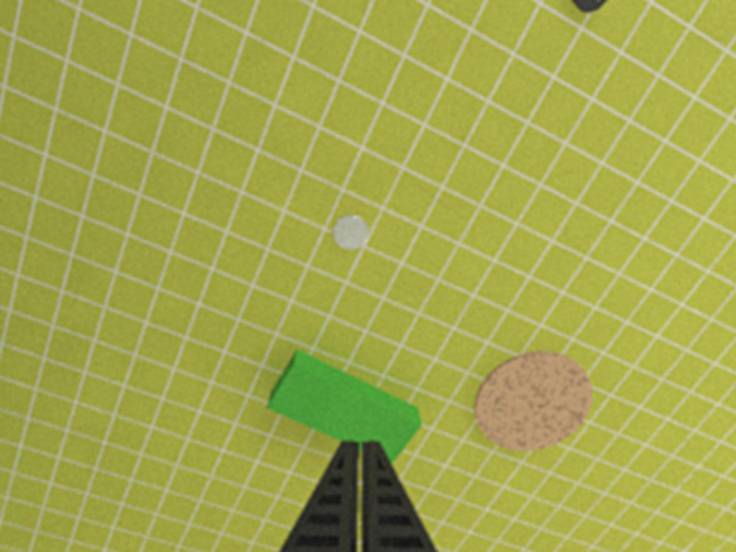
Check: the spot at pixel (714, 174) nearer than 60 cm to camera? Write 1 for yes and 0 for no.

1

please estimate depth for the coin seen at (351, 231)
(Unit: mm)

343 mm

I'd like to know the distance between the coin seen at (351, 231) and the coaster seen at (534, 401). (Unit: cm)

21.1 cm

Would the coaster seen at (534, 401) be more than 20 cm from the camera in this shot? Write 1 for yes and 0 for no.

1

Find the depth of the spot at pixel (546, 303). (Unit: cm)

37.3 cm

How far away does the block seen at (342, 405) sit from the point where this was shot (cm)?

37.1 cm

